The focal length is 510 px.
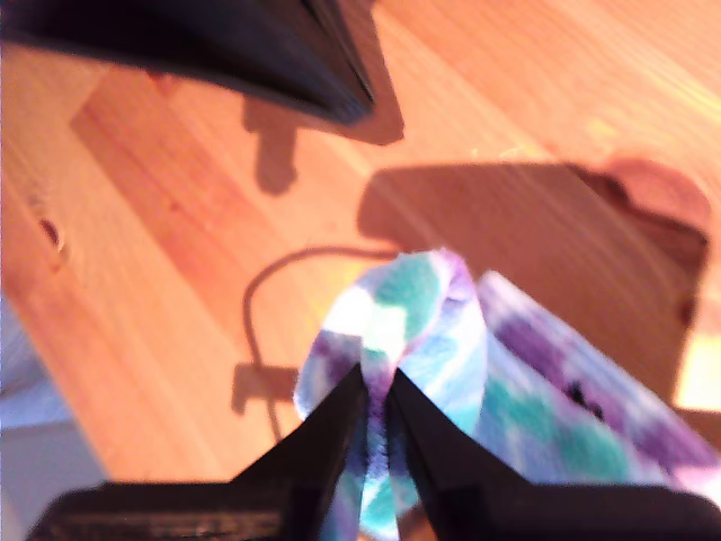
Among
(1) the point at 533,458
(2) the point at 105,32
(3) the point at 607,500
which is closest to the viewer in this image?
(3) the point at 607,500

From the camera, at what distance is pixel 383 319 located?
4.72 inches

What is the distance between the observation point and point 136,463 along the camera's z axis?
0.752 feet

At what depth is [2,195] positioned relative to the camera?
0.273 metres

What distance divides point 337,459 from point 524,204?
5.01 inches

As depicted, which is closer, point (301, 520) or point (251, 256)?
point (301, 520)

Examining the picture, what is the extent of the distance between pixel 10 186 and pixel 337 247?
0.191 metres

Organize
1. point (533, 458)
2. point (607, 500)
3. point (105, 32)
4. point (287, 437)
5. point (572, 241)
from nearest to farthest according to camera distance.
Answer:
point (607, 500) < point (287, 437) < point (105, 32) < point (533, 458) < point (572, 241)

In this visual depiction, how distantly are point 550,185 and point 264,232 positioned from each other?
0.379 feet

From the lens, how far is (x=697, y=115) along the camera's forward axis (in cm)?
16.7

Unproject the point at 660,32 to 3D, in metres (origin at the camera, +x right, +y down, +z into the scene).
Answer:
(0.098, -0.080, 0.172)

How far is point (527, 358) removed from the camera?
0.548 ft

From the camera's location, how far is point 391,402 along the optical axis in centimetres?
10.9

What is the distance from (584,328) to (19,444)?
0.268 meters

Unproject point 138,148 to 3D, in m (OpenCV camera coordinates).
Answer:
(-0.109, -0.058, 0.245)

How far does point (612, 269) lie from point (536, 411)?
0.055m

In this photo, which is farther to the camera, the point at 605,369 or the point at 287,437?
the point at 605,369

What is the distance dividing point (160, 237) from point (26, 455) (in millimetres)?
131

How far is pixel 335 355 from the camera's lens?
0.129 metres

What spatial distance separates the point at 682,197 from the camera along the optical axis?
0.546ft

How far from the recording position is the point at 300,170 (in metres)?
0.215

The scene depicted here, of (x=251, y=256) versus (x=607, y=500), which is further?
(x=251, y=256)

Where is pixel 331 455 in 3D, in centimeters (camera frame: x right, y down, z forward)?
(-0.6, 3.1, 8.6)
